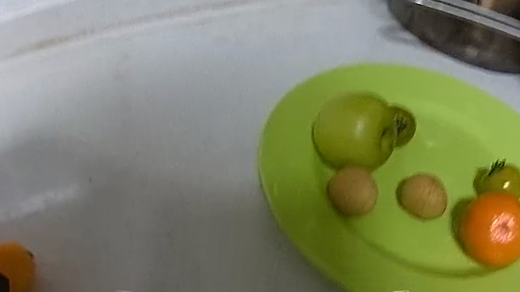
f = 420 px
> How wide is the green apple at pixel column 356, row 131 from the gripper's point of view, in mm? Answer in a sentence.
A gripper closing on the green apple at pixel column 356, row 131 needs an opening of about 54 mm.
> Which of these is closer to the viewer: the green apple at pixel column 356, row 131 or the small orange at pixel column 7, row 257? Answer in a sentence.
Checking the green apple at pixel column 356, row 131 against the small orange at pixel column 7, row 257, the one with less depth is the small orange.
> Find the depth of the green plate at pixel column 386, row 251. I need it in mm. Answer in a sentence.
The distance between the lens and the green plate at pixel column 386, row 251 is 219 mm.
